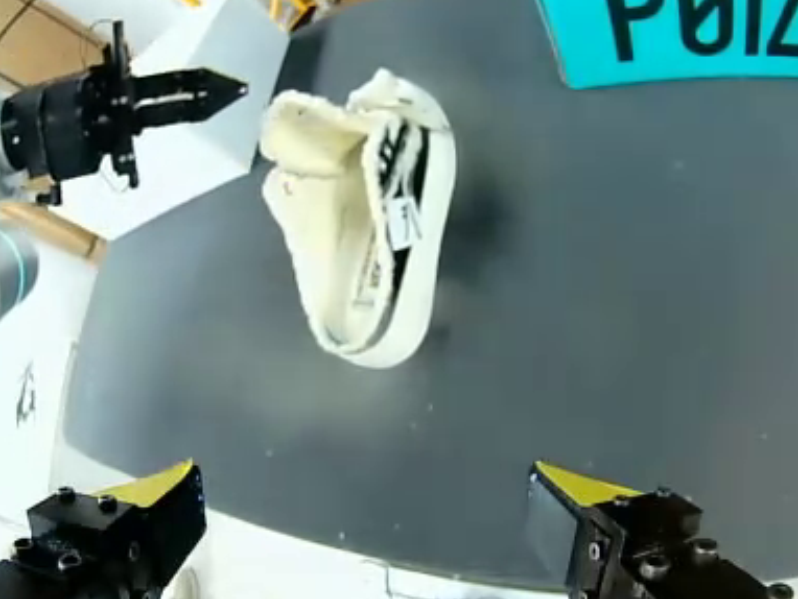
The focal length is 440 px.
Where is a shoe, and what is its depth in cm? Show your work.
Position in the image: (331, 157)
Edge pixels: (276, 219), (446, 219)
Span in the image = 446 − 276 = 170 px
True span ≈ 12.6 cm
Depth = focal length × true span ÷ span in the image = 440 × 12.6 ÷ 170 = 32.6 cm
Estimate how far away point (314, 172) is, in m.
0.325
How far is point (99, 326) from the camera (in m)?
0.619
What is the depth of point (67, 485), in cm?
89.3
